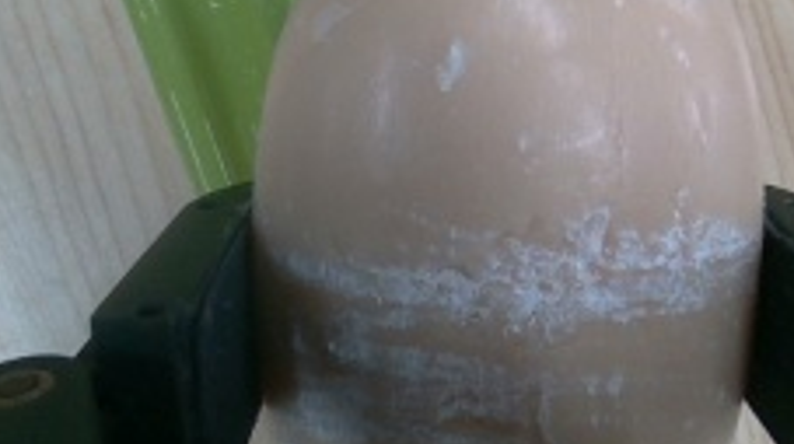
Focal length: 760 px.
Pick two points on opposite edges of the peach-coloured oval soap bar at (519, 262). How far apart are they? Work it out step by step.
Actual span ~ 4.9 cm
Endpoints: (257, 262), (753, 262)
Span in the image = 753 - 257 = 496 px
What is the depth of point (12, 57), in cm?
15.1
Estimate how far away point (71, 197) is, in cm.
15.8
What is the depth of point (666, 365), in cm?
7.1
